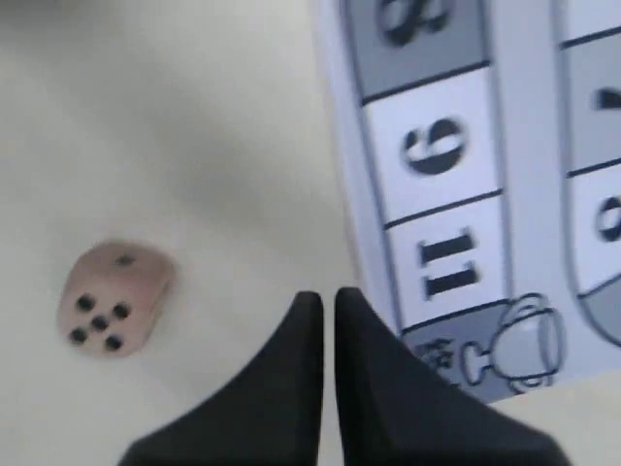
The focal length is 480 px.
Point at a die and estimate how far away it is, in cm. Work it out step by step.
Pixel: (117, 283)
Edges: (90, 353), (134, 242)
Apparent size = sqrt((134 - 90)**2 + (353 - 242)**2) = 119 px
Real size ~ 4.1 cm
Distance = focal length * real size / apparent size = 480 * 4.1 / 119 = 16.5 cm
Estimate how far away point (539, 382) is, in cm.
21.0
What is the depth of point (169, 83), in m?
0.163
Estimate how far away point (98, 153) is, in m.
0.169
